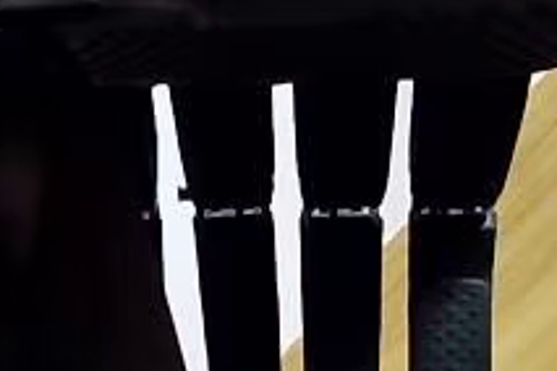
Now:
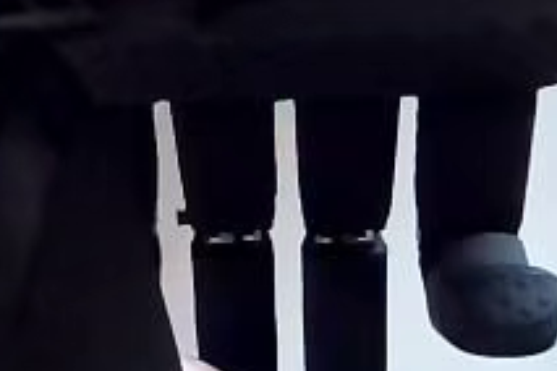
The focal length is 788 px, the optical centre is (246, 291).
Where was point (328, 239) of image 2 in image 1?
moved
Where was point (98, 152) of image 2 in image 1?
on the gripper
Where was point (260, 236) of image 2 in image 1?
moved
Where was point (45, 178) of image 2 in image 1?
on the gripper
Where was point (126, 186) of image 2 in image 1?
on the gripper
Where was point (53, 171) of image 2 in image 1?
on the gripper
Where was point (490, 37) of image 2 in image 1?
on the gripper
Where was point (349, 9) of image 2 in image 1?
on the gripper
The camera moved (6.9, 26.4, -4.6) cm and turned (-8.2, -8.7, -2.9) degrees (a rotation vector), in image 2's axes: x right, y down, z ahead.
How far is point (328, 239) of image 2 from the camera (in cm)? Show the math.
In image 1: it moved, so can't triangulate
Estimated depth ≈ 13.7 cm
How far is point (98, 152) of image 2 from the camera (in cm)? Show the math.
In image 1: it moves with the camera, so can't triangulate
Estimated depth ≈ 6.8 cm
